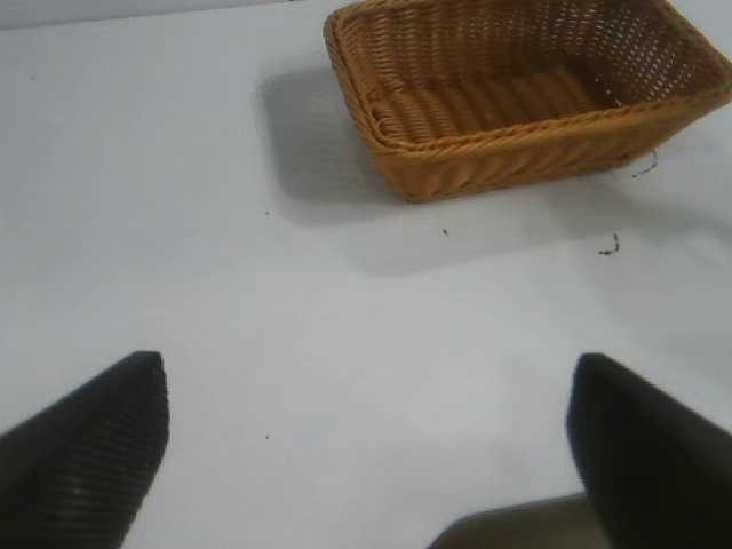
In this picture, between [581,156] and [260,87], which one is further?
[260,87]

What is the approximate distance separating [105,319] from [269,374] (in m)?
0.120

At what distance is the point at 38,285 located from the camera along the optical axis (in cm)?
41.4

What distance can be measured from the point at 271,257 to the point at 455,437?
7.06 inches

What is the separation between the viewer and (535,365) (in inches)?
14.90

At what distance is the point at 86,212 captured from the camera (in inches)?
17.80

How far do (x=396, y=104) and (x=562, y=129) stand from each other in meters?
0.170

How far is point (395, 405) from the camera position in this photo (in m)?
0.362

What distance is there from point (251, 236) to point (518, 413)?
225 mm

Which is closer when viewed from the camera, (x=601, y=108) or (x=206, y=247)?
(x=206, y=247)

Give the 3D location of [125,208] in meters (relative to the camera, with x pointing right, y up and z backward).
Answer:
(-0.189, 0.038, -0.454)

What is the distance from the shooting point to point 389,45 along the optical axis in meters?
0.502

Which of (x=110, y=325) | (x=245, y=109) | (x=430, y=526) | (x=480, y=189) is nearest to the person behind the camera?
(x=430, y=526)

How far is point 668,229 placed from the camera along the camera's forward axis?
1.468ft

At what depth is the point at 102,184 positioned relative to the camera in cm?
46.9

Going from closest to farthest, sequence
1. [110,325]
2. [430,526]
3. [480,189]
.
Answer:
[430,526]
[110,325]
[480,189]

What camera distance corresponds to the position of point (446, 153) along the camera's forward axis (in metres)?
0.379

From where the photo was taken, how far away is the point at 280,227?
44.5 centimetres

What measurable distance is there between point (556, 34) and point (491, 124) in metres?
0.114

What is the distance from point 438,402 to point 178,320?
0.589 ft

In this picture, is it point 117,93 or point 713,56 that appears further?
point 117,93

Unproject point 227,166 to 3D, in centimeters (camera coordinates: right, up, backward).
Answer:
(-11.9, 7.6, -48.3)

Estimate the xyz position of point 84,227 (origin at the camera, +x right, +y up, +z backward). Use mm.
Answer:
(-216, 24, -444)
